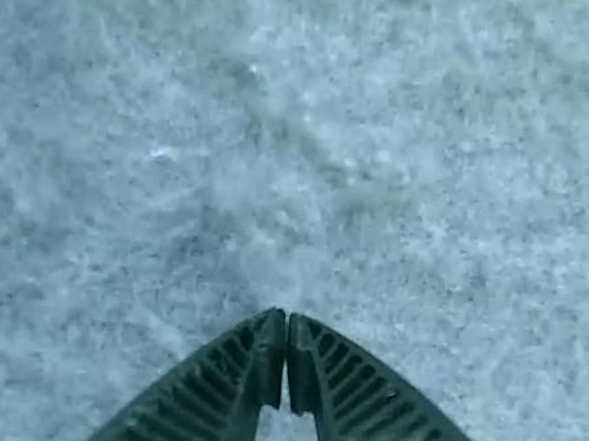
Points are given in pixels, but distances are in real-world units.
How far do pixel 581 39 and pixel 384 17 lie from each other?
49 mm

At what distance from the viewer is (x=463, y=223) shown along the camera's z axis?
0.14 meters

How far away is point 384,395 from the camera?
0.324 feet

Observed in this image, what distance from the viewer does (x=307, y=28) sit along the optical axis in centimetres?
14.6

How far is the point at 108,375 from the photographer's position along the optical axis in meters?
0.13

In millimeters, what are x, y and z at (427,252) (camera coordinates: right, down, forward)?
(31, 7, 137)

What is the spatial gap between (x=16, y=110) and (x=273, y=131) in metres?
0.06

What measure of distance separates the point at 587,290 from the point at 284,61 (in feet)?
0.29

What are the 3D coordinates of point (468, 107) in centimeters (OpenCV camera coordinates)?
(4.2, -2.7, 14.2)

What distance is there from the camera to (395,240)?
0.452 ft

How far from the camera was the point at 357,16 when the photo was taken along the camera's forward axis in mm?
146

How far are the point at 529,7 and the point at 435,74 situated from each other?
0.03 m

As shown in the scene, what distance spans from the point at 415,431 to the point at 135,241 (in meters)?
0.08

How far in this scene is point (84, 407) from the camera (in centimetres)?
13.3

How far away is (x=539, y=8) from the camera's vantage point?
0.479 feet

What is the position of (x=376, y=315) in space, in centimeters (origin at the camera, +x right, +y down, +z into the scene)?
(1.9, 2.2, 13.5)

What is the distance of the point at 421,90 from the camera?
0.14 metres

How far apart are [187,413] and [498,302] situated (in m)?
0.08
